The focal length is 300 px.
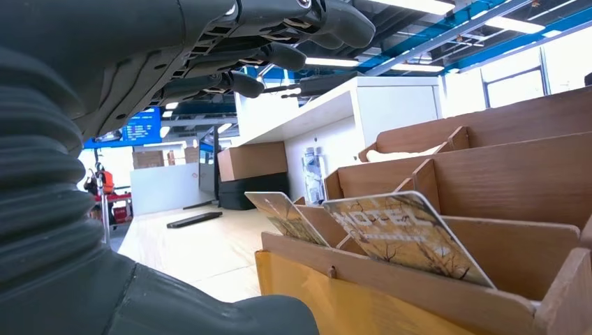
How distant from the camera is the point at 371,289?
0.440 ft

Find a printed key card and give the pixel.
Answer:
(401, 234)

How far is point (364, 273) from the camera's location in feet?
0.450

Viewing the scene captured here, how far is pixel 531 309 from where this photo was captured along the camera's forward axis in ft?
0.266
